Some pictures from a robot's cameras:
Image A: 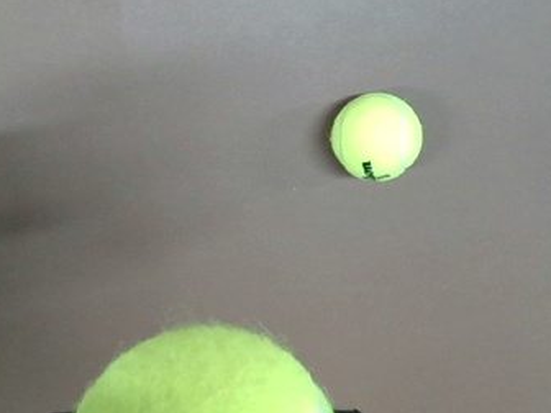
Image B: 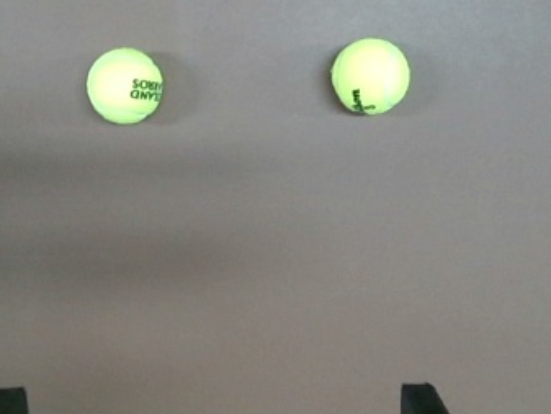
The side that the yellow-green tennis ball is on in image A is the right.
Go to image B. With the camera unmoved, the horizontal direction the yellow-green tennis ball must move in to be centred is right.
